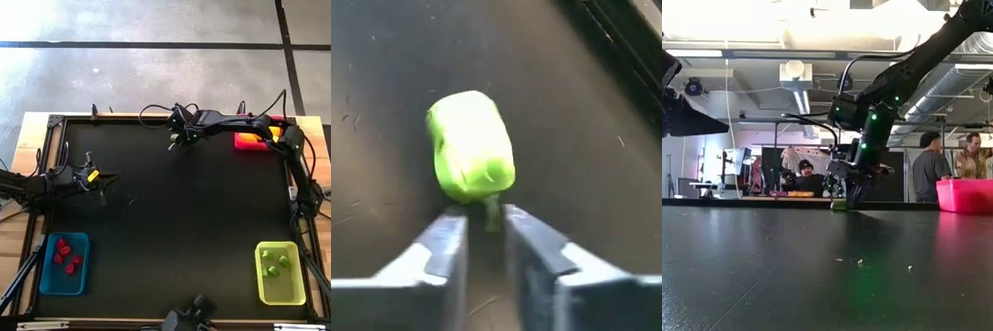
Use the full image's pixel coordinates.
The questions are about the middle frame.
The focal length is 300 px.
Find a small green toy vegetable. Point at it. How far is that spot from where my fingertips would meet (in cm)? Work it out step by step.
Where the fingertips would meet: at (488, 217), depth ≈ 10.9 cm
Small green toy vegetable: at (471, 157), depth ≈ 9.2 cm
Ahead = object depth - fingertip depth = 9.2 - 10.9 = -1.7 cm
Right of the fingertips ≈ -0.7 cm
Down from the fingertips ≈ -2.1 cm
Straight-line distance = sqrt(ahead^2 + right^2 + down^2) = sqrt((-1.7)^2 + (-0.7)^2 + (-2.1)^2) = 2.8 cm
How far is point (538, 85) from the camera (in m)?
0.115
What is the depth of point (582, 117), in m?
0.116
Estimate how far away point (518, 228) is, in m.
0.084
